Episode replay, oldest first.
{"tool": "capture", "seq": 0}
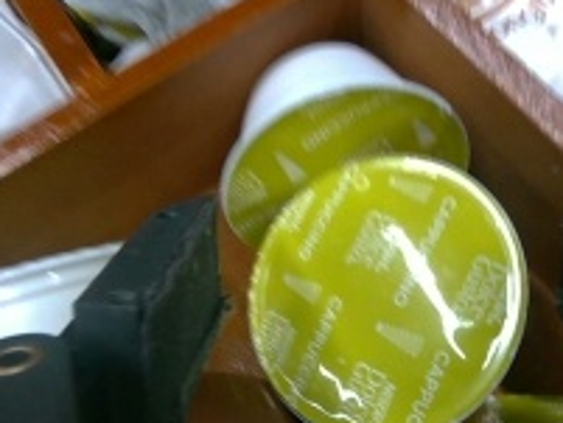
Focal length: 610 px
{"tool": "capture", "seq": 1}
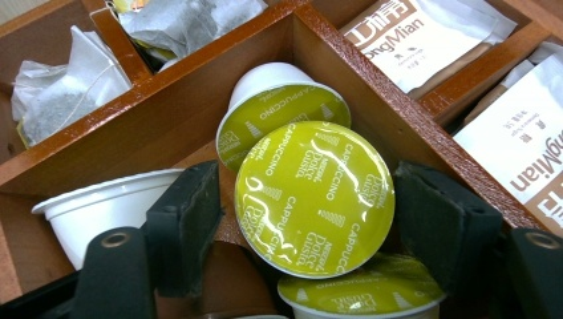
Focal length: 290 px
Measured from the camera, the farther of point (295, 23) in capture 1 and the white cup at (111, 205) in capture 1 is point (295, 23) in capture 1.
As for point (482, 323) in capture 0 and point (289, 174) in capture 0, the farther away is point (289, 174) in capture 0.
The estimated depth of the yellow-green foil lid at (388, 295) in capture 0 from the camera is 105 millimetres.
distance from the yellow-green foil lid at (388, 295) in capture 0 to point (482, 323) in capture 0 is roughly 17 millimetres
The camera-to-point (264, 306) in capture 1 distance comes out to 83 millimetres.
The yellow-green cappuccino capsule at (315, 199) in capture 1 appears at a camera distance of 93 millimetres.
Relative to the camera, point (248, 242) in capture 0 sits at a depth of 136 millimetres.
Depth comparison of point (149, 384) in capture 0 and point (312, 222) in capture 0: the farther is point (312, 222) in capture 0.
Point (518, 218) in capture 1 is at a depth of 77 millimetres.
